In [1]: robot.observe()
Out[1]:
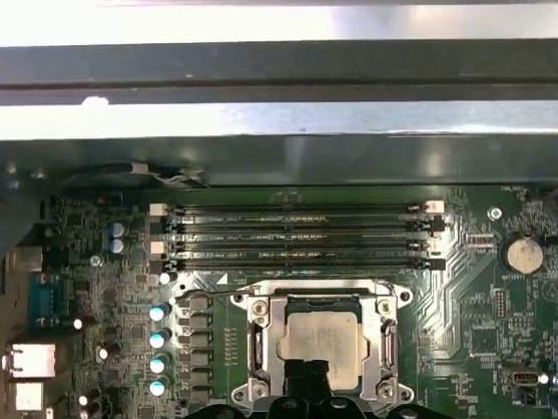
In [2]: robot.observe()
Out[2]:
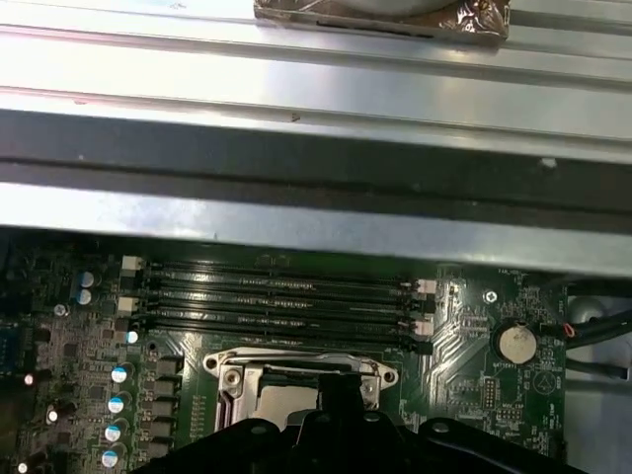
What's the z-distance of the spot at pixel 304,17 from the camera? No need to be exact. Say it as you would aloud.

Nine inches.

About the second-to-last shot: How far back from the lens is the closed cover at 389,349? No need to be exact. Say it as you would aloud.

Eight inches.

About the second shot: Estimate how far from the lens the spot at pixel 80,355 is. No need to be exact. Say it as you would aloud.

Eight inches.

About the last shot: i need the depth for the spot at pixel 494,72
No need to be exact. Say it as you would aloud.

Ten inches.

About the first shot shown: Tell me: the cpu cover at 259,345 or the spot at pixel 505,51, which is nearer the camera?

The spot at pixel 505,51.

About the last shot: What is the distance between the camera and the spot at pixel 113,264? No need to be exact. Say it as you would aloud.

Eight inches.

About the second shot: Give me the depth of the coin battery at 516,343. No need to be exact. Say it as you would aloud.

Eight inches.

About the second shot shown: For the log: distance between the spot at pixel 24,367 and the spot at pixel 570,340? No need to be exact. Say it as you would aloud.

Twelve inches.

